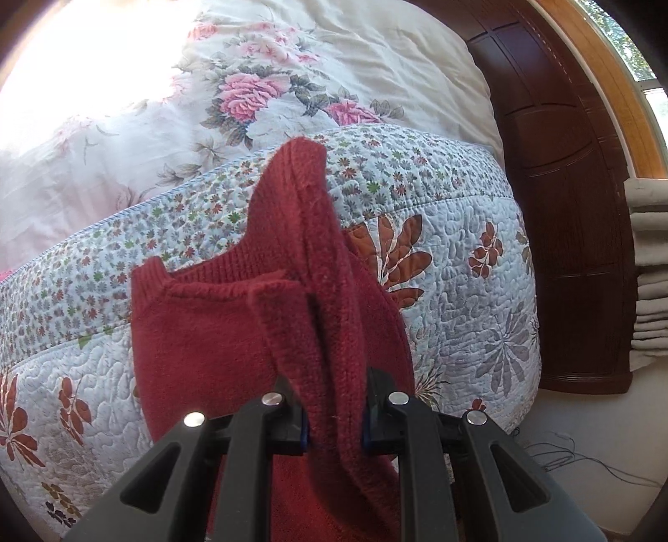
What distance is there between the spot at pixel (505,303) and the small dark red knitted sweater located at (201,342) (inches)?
Around 16.9 in, point to point.
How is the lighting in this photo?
Bright daylight, overexposed at the upper left
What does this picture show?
Two black gripper jaws reach over a red knitted garment lying on a bed with a floral quilt, with dark wooden furniture and a window nearby.
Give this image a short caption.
Gripper over red knitwear on a bed
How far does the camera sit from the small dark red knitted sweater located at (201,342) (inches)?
Its depth is about 5.6 in.
